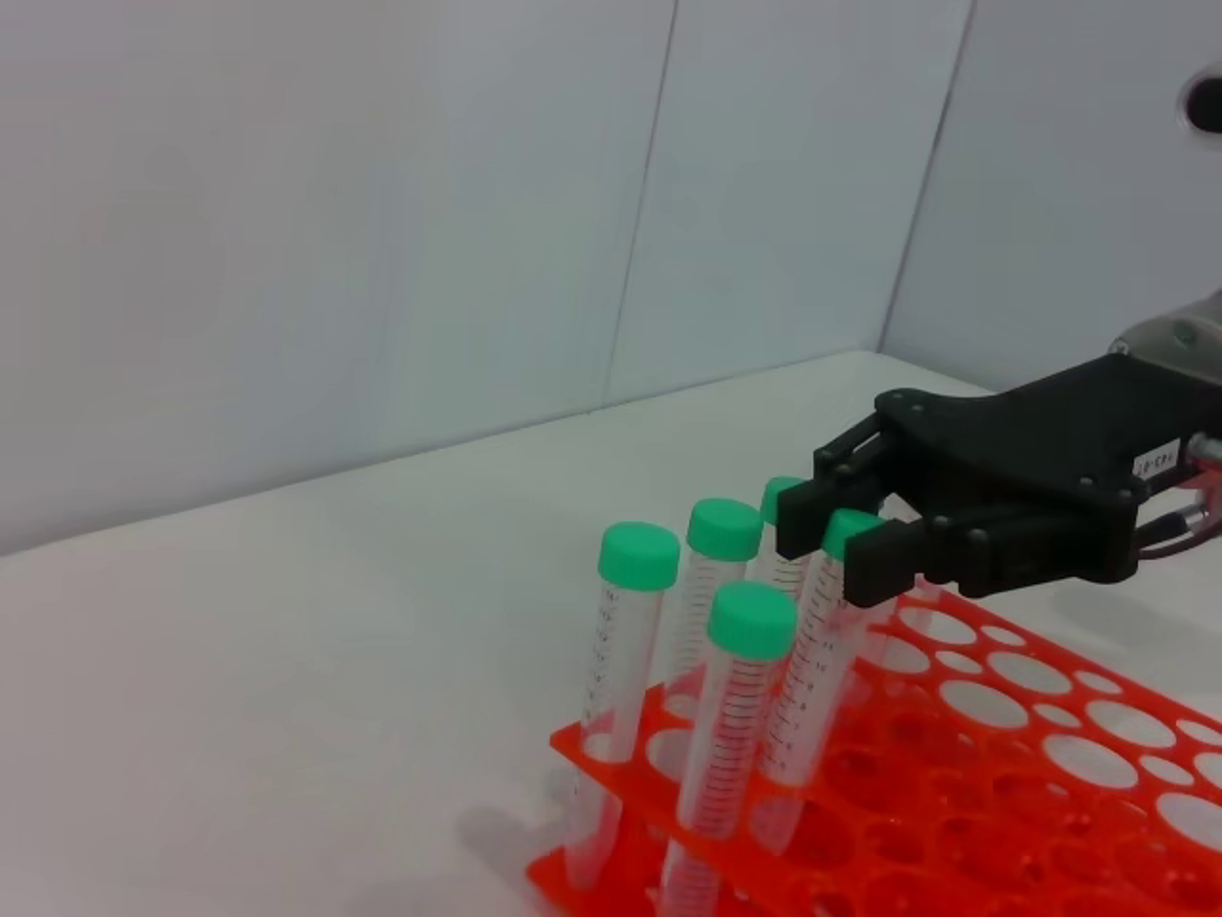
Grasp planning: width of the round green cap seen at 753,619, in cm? about 2.0 centimetres
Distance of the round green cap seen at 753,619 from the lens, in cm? about 27.6 centimetres
